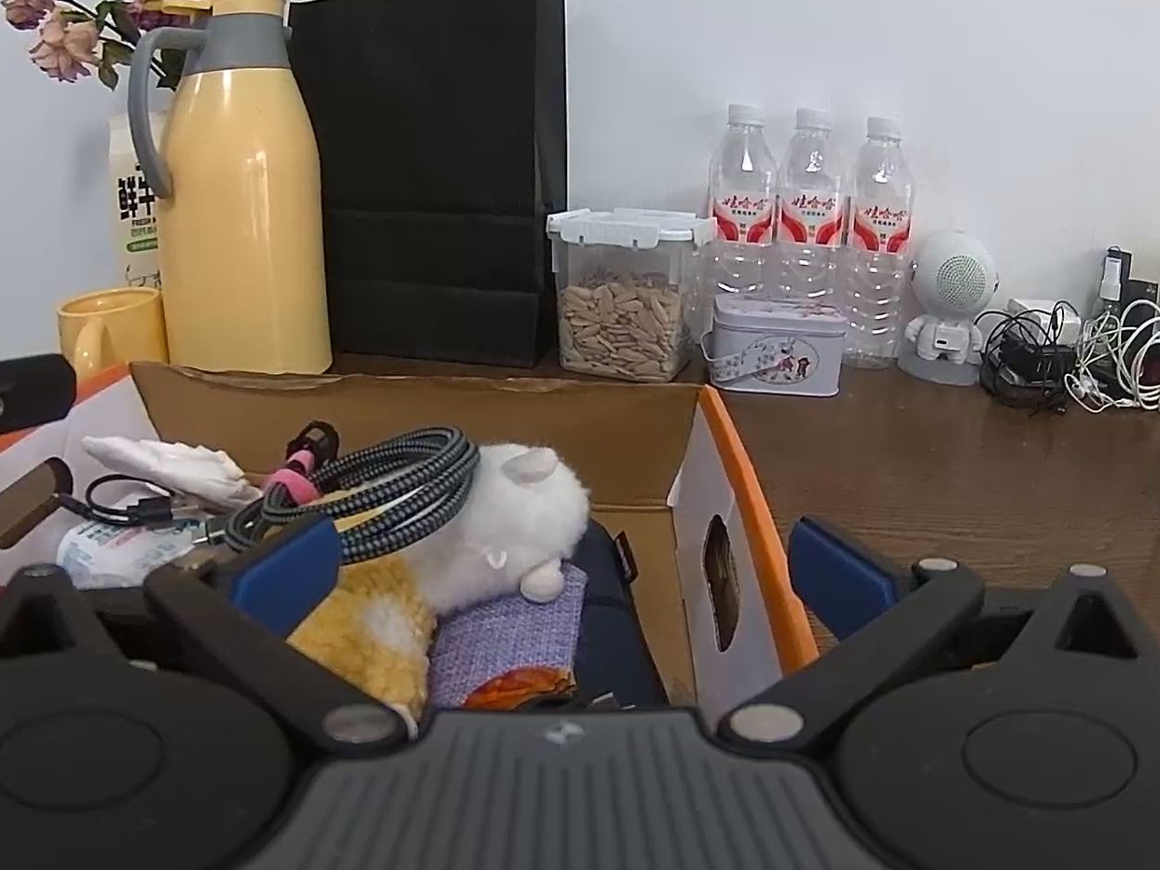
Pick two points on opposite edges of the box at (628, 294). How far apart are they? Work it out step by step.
Real span ≈ 11.0 cm
Edge pixels: (557, 290), (697, 299)
Span in the image = √((697 − 557)² + (299 − 290)²) = 140 px
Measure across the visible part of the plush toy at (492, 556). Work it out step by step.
Real span ≈ 6.3 cm
Edge pixels: (450, 613), (563, 463)
Span in the image = √((563 − 450)² + (613 − 463)²) = 188 px
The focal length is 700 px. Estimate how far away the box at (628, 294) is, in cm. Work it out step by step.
Depth = focal length × real span / span in the image = 700 × 11.0 / 140 = 55.0 cm
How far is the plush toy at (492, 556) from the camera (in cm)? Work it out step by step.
Depth = focal length × real span / span in the image = 700 × 6.3 / 188 = 23.5 cm
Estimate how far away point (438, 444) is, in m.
0.236
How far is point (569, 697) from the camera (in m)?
0.175
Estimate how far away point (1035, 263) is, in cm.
57.0
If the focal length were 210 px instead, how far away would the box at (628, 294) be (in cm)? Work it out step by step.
Depth = focal length × real span / span in the image = 210 × 11.0 / 140 = 16.5 cm
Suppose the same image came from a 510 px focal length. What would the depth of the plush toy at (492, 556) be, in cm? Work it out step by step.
Depth = focal length × real span / span in the image = 510 × 6.3 / 188 = 17.1 cm
